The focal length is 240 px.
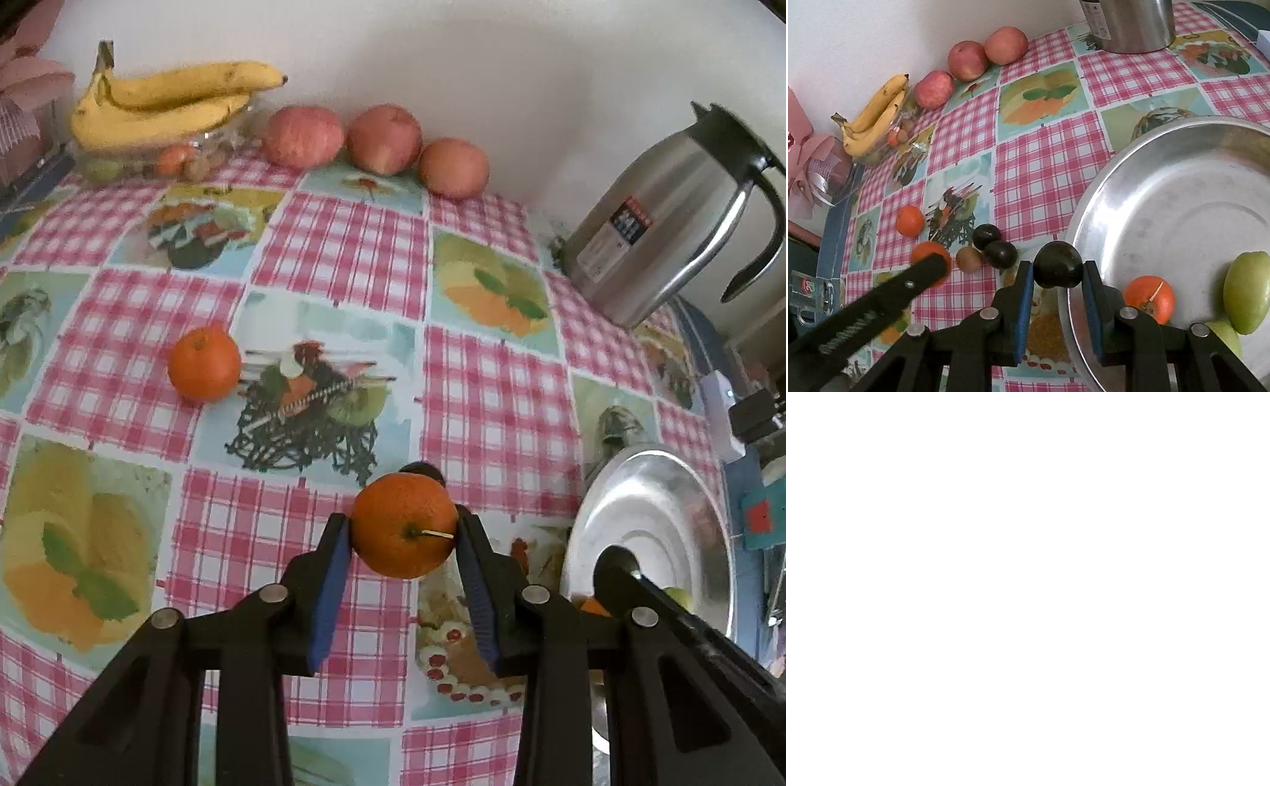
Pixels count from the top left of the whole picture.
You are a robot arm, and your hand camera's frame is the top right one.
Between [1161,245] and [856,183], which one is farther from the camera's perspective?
[856,183]

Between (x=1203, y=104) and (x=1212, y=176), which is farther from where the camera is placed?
(x=1203, y=104)

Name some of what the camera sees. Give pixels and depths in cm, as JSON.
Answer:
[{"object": "brown kiwi", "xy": [969, 259], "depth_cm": 20.2}, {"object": "steel bowl", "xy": [1205, 157], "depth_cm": 15.1}, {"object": "lone orange", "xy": [910, 220], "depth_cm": 26.3}, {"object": "dark plum", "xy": [1058, 265], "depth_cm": 11.2}]

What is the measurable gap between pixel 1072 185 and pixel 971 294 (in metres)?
0.139

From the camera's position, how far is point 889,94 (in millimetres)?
382

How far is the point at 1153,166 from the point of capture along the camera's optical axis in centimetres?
16.5

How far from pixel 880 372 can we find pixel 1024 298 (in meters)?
0.062

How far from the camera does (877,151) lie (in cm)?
41.7

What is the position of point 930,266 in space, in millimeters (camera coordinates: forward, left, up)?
(127, 58, -40)

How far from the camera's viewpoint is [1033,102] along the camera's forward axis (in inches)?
11.06

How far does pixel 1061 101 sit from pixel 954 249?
202mm

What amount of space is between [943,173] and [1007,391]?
26.4cm

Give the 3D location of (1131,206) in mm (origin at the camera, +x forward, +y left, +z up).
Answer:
(170, -77, -7)

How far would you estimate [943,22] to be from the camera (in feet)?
1.101

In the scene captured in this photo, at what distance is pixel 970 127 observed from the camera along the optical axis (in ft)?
1.041

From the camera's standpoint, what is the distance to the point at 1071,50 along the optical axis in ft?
1.012

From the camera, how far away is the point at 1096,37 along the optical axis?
27.0cm

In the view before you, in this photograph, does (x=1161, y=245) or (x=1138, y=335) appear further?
(x=1161, y=245)
